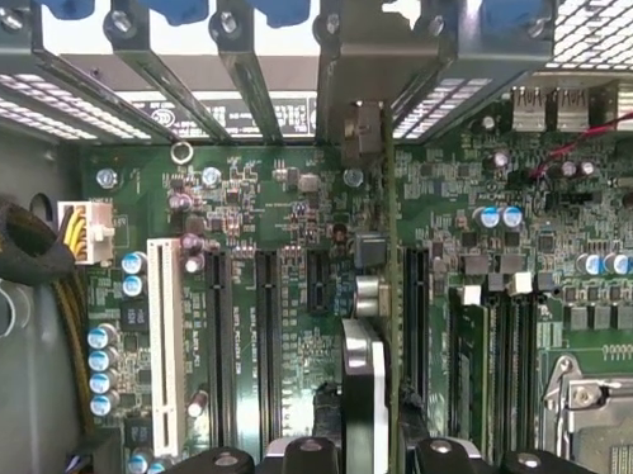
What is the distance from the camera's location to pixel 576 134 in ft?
0.676

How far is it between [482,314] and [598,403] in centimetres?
8.0

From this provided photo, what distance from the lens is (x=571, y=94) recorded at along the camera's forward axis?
0.631 feet

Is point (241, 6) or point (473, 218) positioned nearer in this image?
point (241, 6)

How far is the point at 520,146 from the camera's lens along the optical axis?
208 millimetres

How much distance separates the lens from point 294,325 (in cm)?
21.0

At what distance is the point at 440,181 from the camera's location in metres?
0.210

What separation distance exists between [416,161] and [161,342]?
0.127m

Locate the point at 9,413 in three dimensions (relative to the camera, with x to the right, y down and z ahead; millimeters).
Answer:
(-102, 59, 168)

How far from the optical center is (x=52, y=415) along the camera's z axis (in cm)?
19.3

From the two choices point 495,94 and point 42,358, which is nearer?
point 495,94

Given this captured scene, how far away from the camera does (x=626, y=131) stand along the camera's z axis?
183mm

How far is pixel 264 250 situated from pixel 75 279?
7.4 centimetres

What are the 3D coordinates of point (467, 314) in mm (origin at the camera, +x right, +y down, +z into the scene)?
(61, 31, 196)

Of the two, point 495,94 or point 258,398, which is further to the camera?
point 258,398

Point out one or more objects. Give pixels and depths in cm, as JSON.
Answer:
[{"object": "gpu", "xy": [365, 388], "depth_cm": 13.2}]

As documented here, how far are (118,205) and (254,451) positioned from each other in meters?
0.117

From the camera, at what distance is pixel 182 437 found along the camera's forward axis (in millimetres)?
203
